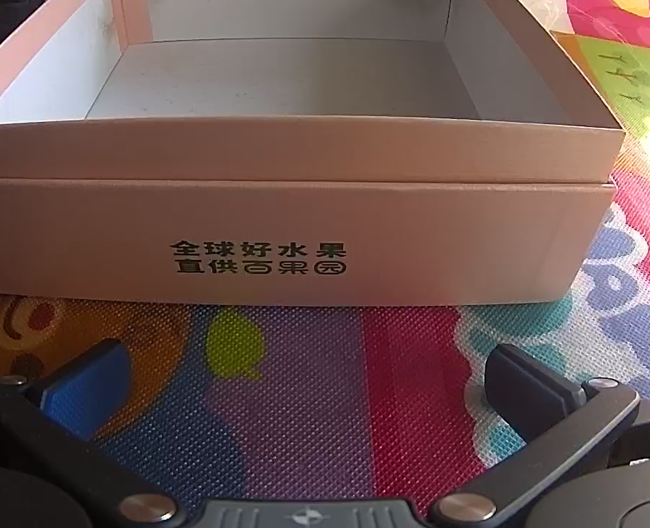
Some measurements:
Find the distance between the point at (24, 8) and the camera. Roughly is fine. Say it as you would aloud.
Nine inches.
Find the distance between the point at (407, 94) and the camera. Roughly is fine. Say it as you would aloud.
Ten inches.
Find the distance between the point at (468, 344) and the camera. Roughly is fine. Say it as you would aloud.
Six inches.
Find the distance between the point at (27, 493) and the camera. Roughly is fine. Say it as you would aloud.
Two inches.
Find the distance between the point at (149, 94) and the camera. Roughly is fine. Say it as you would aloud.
Ten inches.
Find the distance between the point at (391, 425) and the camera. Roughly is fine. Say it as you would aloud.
Six inches.
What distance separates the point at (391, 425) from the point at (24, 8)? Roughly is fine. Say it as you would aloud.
Ten inches.
